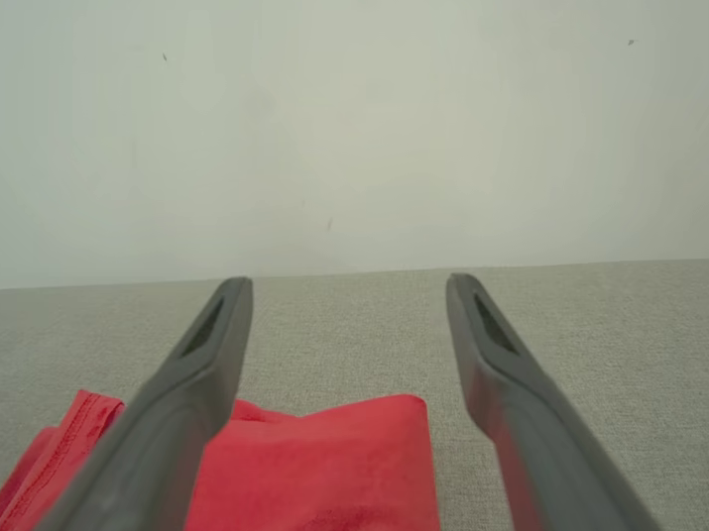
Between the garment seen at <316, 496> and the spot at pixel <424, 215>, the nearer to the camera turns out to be the garment seen at <316, 496>.
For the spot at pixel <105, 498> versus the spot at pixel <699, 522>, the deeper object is the spot at pixel <699, 522>.
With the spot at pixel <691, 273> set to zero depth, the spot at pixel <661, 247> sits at 0.183 meters.
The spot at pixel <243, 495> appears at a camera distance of 0.211 meters.
